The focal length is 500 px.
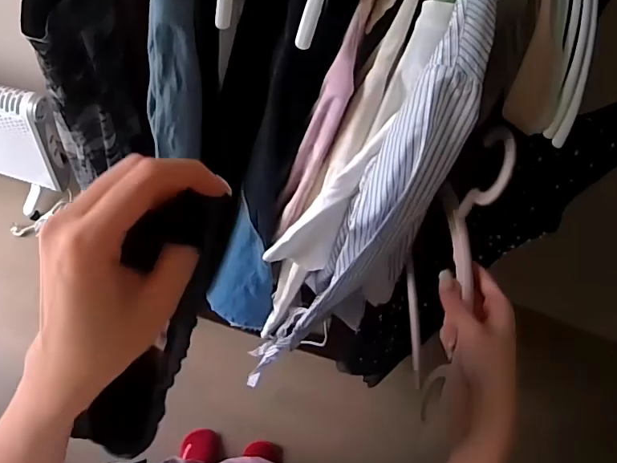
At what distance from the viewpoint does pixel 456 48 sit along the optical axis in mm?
348

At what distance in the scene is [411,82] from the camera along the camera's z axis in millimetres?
411

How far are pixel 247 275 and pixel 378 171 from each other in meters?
0.403

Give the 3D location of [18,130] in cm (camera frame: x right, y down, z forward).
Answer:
(-78.2, -27.5, 116.8)

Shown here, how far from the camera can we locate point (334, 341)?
131.3cm

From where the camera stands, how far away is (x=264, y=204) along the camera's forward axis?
0.625 metres

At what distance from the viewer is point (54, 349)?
209 mm

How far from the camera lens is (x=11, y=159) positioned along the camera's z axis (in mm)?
1292

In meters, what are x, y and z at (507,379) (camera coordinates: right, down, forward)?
(0.167, 0.118, 0.368)

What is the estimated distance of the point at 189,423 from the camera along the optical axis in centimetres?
130.1

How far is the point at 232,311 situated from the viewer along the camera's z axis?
0.919 m

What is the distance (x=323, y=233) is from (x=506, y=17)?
32.7cm

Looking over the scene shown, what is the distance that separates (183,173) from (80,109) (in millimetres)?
605

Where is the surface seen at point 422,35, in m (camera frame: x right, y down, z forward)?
(0.104, -0.159, 0.389)

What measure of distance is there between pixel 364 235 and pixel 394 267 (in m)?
0.168

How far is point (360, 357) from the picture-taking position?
1.246 m
